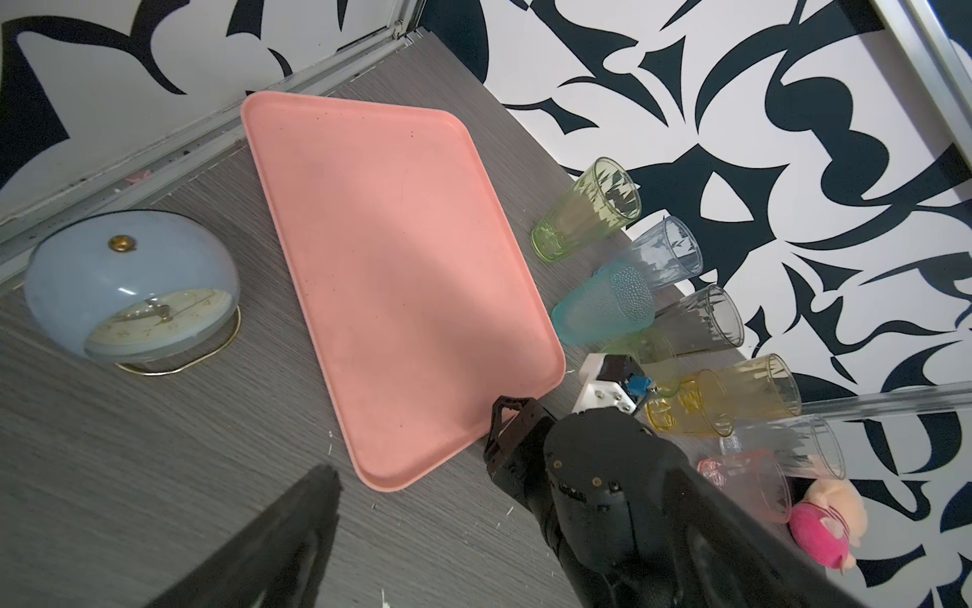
> Suppose the small round clock at <129, 283> and the gold handle at <210, 353> traded spots. Would the small round clock at <129, 283> then be farther from the camera than the gold handle at <210, 353>?
Yes
> Suppose the gold handle at <210, 353> and the small round clock at <129, 283> were shifted, keeping their distances from the camera, so it looked straight through both. Which would be in front, the small round clock at <129, 283> or the gold handle at <210, 353>?
The small round clock
> Which half of the photo could you skip when looking for the small round clock at <129, 283>, left or right?
Right
